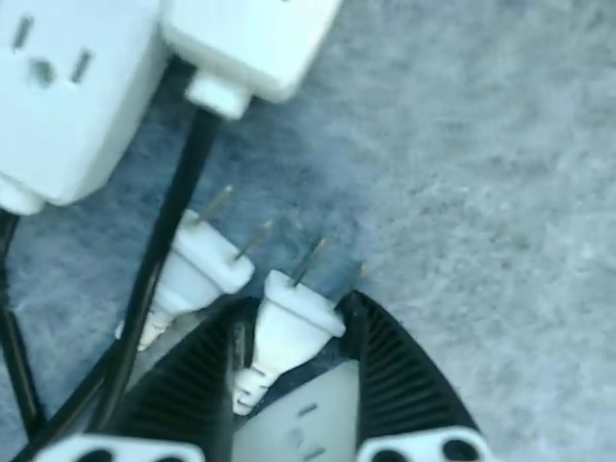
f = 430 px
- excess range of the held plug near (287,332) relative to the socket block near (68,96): 1.0 inches.
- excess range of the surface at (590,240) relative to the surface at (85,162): 1.1 inches.
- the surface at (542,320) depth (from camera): 4.8 inches.
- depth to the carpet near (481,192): 4.5 inches.
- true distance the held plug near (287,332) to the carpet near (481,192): 2.5 inches.
